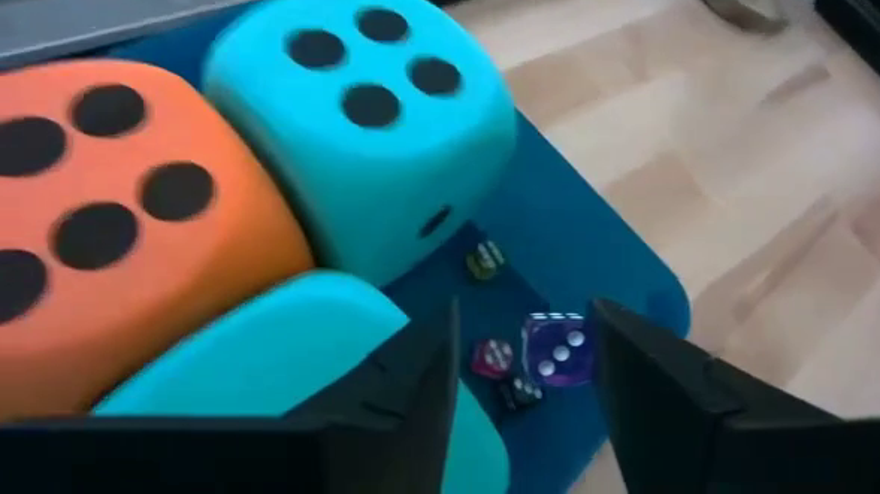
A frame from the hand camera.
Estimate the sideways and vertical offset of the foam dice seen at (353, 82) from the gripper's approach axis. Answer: left: 4.8 cm; up: 4.8 cm
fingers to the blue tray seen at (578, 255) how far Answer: 8.5 cm
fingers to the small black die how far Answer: 9.5 cm
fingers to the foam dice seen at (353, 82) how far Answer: 8.3 cm
